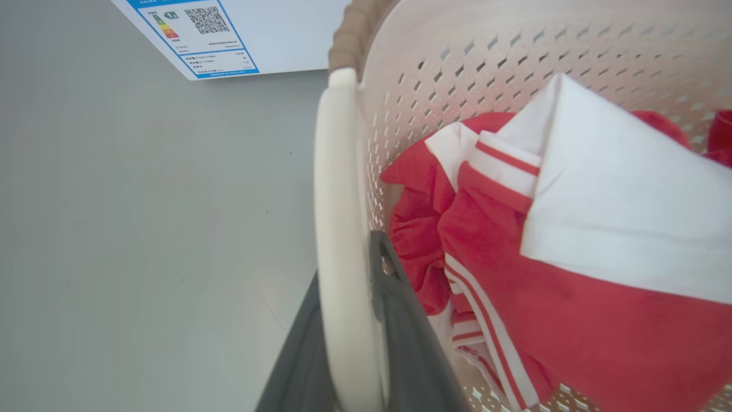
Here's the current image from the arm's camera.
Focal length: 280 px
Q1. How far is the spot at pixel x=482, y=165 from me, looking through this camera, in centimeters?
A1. 13.8 centimeters from the camera.

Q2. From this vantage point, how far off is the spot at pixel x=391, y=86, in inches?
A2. The spot at pixel x=391, y=86 sits about 5.3 inches away.

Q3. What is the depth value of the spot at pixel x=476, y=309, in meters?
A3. It's roughly 0.151 meters from the lens.

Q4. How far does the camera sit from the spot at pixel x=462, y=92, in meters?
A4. Roughly 0.162 meters from the viewpoint.

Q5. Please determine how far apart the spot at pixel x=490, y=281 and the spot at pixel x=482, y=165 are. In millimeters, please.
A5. 58 millimeters or so.

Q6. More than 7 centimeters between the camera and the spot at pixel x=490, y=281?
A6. yes

